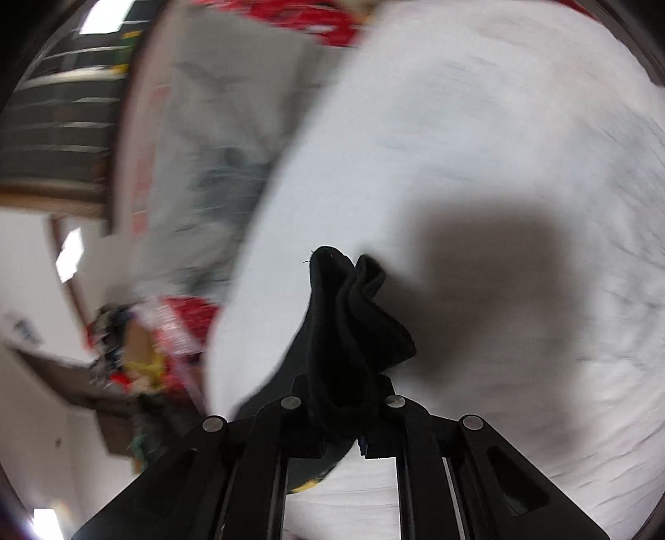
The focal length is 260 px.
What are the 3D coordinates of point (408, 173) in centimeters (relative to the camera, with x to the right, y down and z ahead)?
(4.3, -7.1, 14.8)

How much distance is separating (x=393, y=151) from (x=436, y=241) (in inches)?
3.15

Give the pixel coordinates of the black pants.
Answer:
(349, 327)

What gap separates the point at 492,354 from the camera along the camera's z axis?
9.5cm

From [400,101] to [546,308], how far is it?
0.574ft

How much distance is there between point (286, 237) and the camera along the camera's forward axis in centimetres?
29.9

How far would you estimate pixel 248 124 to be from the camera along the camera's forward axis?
0.306 m

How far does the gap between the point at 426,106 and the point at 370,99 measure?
8.3 cm

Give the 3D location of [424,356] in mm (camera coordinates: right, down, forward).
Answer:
(44, 37, 126)

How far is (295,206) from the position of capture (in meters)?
0.293

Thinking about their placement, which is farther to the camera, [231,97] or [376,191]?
[231,97]

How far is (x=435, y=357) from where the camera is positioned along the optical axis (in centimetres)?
12.0

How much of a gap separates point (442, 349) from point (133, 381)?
4.555 feet

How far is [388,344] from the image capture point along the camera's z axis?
11.2 cm

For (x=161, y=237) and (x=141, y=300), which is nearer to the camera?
(x=161, y=237)

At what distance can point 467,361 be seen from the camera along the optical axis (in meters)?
0.105

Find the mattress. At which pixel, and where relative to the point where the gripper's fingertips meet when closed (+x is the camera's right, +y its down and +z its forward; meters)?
(519,145), offset (0.085, -0.104, -0.043)

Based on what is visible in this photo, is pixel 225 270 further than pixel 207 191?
Yes

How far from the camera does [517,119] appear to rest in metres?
0.085
